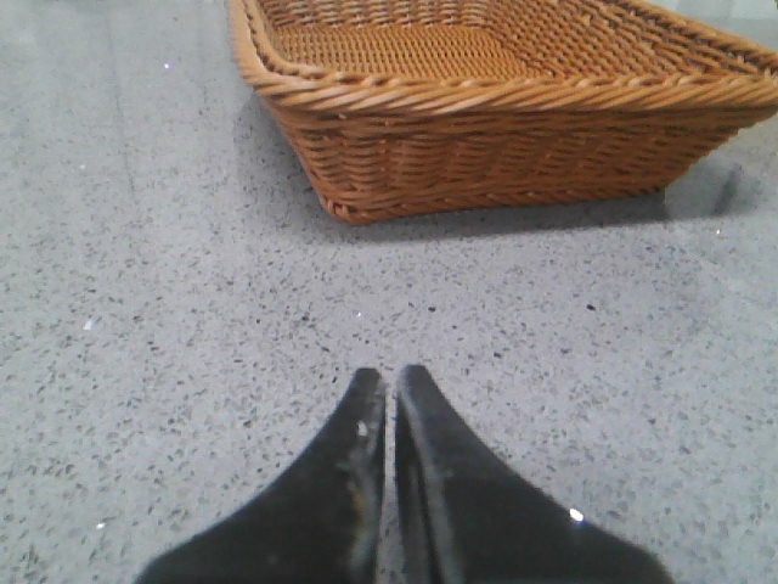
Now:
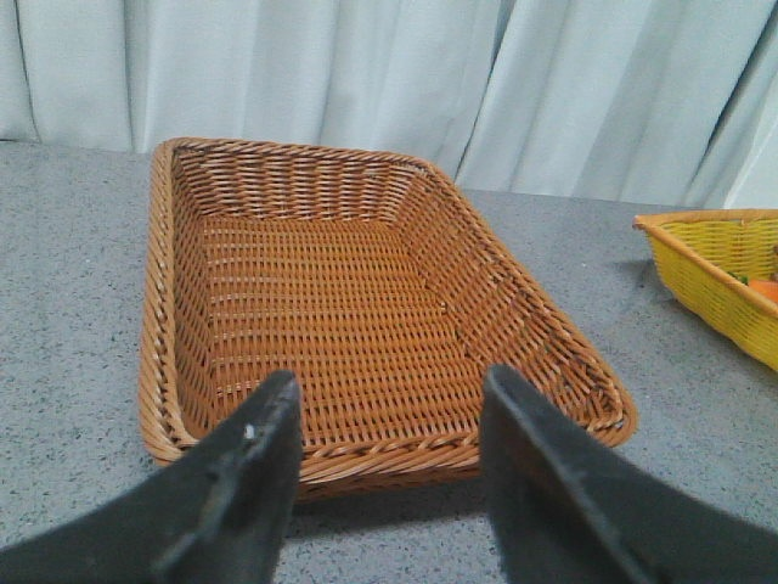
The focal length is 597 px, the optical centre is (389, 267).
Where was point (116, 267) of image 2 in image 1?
[195, 68]
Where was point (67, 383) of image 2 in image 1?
[159, 138]
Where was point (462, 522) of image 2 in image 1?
[608, 229]
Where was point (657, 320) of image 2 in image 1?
out of view
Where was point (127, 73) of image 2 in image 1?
out of view
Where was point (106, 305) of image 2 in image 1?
[189, 91]
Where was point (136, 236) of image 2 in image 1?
[212, 50]
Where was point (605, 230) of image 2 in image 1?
hidden
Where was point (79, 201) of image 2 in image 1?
[152, 29]
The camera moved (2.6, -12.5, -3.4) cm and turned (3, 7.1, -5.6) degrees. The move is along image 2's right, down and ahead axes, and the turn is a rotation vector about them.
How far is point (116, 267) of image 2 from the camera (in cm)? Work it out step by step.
In image 1: (195, 68)
Lens distortion: small
Without the rotation = (195, 68) rotated by (-3, -7.1, 5.6) degrees = (134, 72)
Parallax in y = 72 − 267 = -195 px
Pixels from centre = 72 − 267 = -195 px
Depth = (focal length × move down − pixels from centre × move ahead) / parallax = (597 × (-12.5) − (-195) × (-3.4)) / (-195) = (-7462.5 − 663) / (-195) = -8125.5 / (-195) = 41.7 cm
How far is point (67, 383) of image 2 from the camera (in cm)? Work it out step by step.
In image 1: (159, 138)
Lens distortion: small
Without the rotation = (159, 138) rotated by (-3, -7.1, 5.6) degrees = (86, 138)
Parallax in y = 138 − 383 = -245 px
Pixels from centre = 138 − 267 = -129 px
Depth = (focal length × move down − pixels from centre × move ahead) / parallax = (597 × (-12.5) − (-129) × (-3.4)) / (-245) = (-7462.5 − 438.6) / (-245) = -7901.1 / (-245) = 32.2 cm
